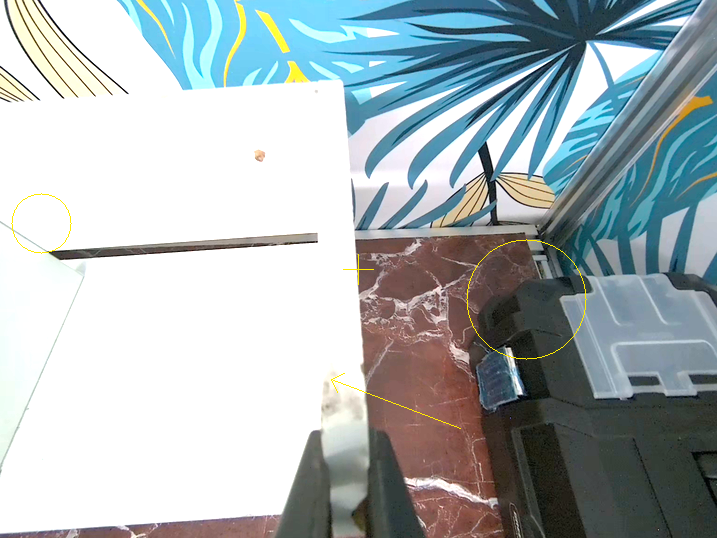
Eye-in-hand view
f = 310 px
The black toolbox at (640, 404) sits 0.242 m from the camera.
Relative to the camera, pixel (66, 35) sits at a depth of 0.306 m.
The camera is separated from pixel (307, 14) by 0.303 m.
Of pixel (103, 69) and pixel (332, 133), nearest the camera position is pixel (332, 133).
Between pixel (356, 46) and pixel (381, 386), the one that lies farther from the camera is pixel (381, 386).
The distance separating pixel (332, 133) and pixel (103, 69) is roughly 0.377 m.
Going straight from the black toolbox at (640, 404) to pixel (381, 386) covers 0.262 m.
